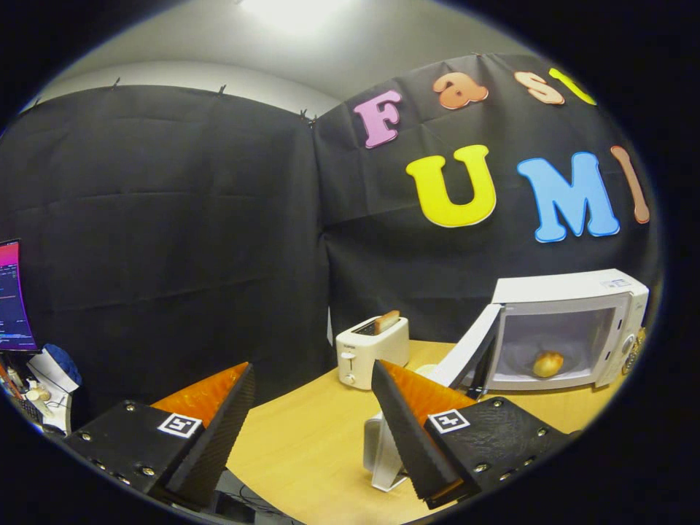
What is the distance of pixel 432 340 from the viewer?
798mm

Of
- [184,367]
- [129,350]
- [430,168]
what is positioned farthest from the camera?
[430,168]

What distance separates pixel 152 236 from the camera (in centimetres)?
53.3

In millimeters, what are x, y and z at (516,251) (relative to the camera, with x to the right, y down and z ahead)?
(523, -46, 609)

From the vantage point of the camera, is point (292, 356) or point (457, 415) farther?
point (292, 356)

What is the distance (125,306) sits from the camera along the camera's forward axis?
0.450 m

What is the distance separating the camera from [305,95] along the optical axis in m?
1.698

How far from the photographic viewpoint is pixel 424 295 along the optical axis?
2.705 feet

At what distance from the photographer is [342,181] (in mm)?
1035

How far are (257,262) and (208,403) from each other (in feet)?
2.558

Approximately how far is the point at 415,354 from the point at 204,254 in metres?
0.765

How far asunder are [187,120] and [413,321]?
1245 millimetres

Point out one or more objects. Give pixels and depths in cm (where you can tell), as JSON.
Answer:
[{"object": "lit monitor", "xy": [1, 296]}, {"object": "wooden tabletop", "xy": [307, 445], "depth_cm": 30.0}]

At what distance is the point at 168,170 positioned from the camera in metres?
0.566

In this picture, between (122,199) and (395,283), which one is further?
(395,283)

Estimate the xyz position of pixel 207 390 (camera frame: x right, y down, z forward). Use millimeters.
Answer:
(-69, 75, 88)

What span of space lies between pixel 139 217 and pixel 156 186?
13.3 cm

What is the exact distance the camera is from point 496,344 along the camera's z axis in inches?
13.78
